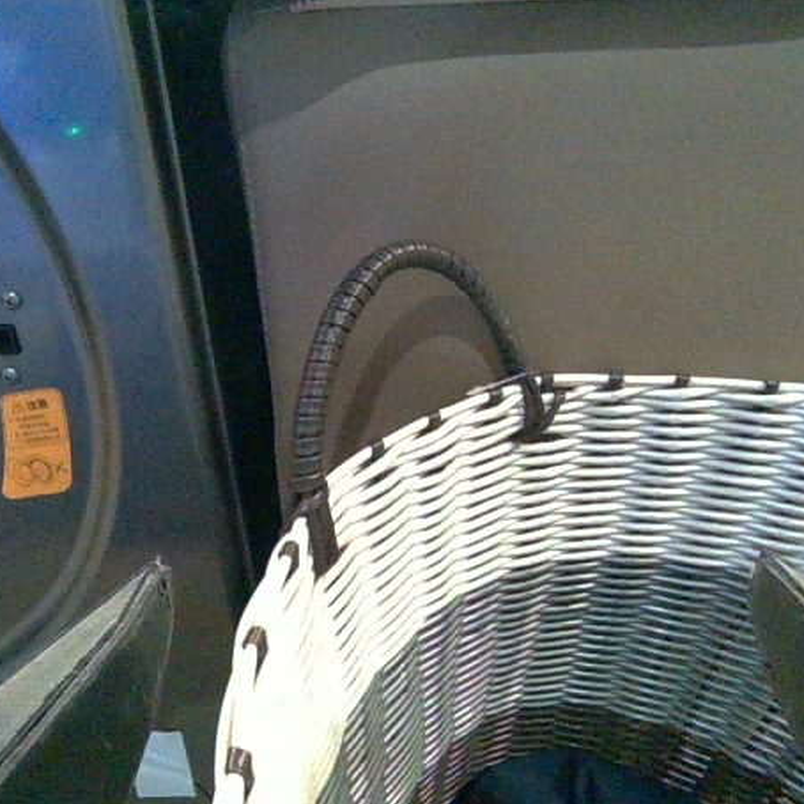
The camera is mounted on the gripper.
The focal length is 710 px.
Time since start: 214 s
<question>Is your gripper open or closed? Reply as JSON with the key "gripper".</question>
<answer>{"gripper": "open"}</answer>
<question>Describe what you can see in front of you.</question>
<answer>A woven basket with an arched handle stands in front of a plain, greyish-brown panel, and something dark lies at the bottom of it. To the left is a dark, shiny surface with a curved ridge, a couple of screws and a warning sticker. Your two gripper fingers show at the lower left and right edges of the view.</answer>
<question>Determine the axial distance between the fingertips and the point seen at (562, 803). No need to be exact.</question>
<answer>201 millimetres</answer>
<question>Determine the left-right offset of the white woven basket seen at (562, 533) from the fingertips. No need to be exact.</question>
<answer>89 millimetres right</answer>
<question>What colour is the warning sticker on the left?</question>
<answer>The warning sticker is orange.</answer>
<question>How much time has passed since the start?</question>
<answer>214 seconds have passed since the start.</answer>
